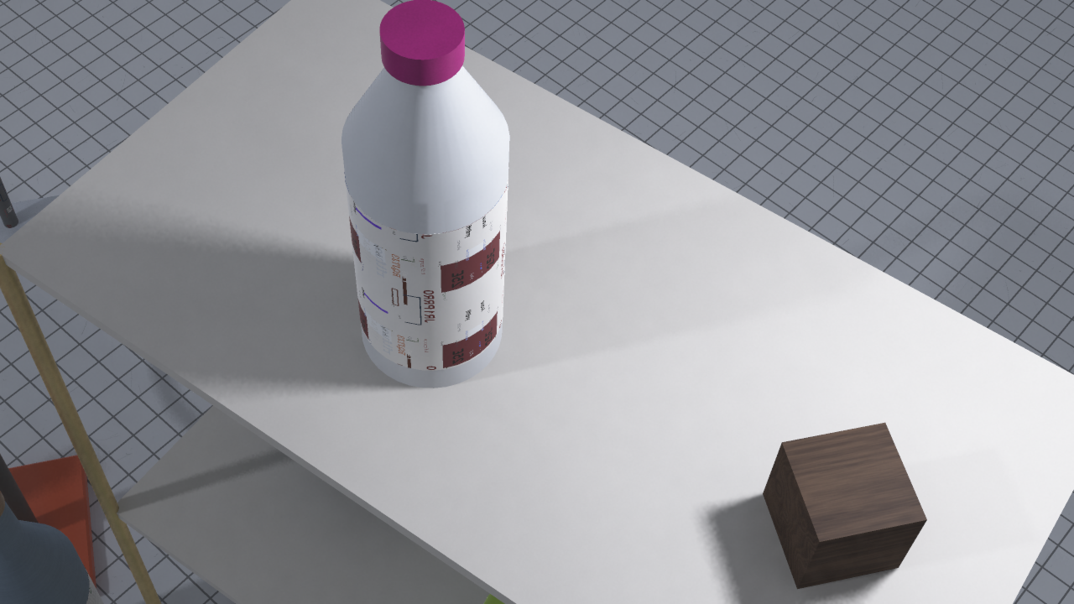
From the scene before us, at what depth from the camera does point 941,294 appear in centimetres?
136.0

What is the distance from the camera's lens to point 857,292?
2.222 feet

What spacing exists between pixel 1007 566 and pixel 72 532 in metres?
0.815

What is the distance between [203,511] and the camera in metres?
0.893

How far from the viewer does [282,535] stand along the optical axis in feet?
2.906

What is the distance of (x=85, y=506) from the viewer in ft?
3.870

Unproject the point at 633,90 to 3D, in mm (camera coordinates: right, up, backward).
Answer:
(101, 224, -1497)

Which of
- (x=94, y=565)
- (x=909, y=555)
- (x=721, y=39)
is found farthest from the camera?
(x=721, y=39)

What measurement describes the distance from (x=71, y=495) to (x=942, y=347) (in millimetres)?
792

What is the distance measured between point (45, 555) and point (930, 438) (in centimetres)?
59.5

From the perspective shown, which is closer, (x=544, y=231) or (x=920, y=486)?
(x=920, y=486)

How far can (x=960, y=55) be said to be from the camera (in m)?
1.547

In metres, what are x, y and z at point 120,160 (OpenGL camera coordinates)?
(-0.207, 0.070, -0.705)

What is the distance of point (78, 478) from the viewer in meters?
1.193

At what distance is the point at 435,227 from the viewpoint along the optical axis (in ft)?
1.776

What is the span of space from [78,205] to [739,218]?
32.3 cm

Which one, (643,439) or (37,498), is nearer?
(643,439)

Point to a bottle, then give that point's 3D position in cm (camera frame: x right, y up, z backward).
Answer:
(427, 204), at (-4.1, 3.6, -52.9)
